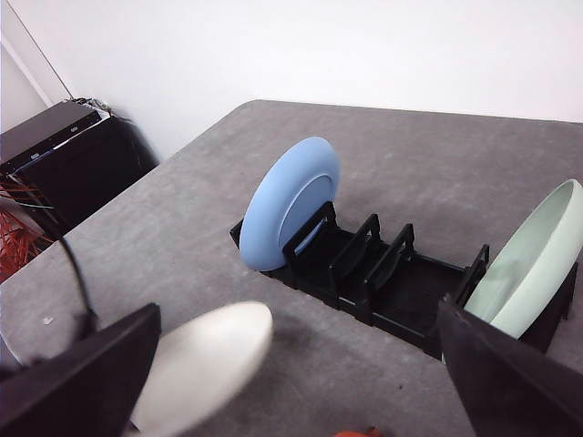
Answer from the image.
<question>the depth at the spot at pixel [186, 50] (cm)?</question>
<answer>118.9 cm</answer>
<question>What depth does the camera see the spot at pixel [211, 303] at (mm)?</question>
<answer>607 mm</answer>
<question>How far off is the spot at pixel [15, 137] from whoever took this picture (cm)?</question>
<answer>163.5 cm</answer>
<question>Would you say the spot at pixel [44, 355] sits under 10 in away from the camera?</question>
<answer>No</answer>
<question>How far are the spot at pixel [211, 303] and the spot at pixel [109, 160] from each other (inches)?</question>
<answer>53.6 in</answer>
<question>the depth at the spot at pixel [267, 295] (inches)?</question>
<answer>23.1 in</answer>
